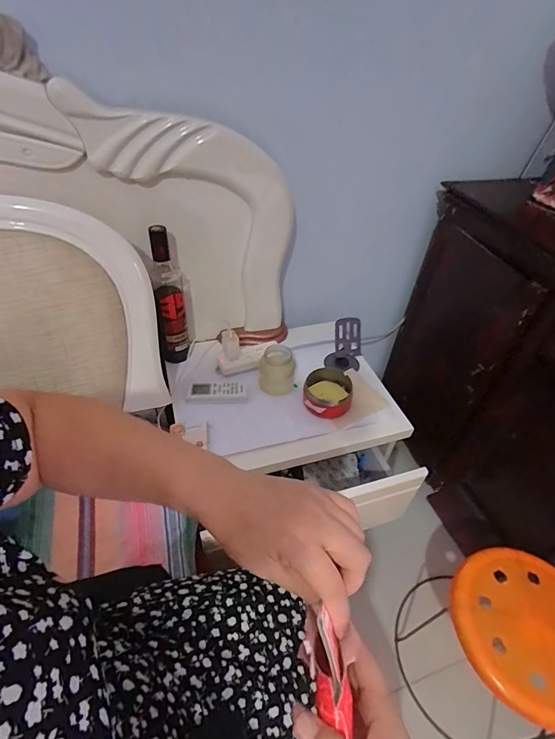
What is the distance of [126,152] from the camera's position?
59.3cm

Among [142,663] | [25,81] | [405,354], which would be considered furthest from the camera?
[405,354]

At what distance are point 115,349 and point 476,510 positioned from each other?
1046mm

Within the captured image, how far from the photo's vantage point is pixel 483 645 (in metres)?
0.690

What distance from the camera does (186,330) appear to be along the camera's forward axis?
80.9 centimetres

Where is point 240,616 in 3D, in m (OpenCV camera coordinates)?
(-0.046, 0.313, 0.486)

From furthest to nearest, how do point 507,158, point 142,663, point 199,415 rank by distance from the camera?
point 507,158 > point 199,415 > point 142,663

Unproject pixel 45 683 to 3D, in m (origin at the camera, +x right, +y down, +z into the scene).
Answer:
(-0.141, 0.190, 0.233)

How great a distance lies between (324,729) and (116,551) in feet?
1.461

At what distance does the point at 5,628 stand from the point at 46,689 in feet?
0.147

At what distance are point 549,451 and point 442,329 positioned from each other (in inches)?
15.45

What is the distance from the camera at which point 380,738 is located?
0.252 meters

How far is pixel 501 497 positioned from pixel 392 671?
491mm

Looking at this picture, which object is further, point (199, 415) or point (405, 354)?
point (405, 354)

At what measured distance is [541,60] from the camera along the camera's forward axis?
74.2 centimetres

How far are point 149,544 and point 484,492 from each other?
854 mm

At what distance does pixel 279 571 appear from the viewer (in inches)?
10.26

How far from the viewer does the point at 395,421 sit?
77.8 cm

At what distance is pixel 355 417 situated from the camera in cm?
77.2

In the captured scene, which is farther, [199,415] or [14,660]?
[199,415]

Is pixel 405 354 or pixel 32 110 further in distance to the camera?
pixel 405 354

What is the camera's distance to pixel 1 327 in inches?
23.30

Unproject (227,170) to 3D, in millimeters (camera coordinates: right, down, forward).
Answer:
(-88, -351, 677)
